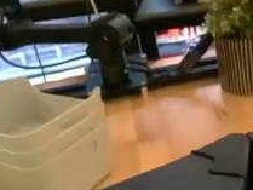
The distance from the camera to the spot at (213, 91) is 868 millimeters.
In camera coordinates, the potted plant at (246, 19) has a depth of 746 millimeters.
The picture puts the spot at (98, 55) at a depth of 857 millimeters.
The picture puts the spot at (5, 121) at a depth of 716 millimeters.
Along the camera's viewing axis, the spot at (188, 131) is 715 millimeters out.
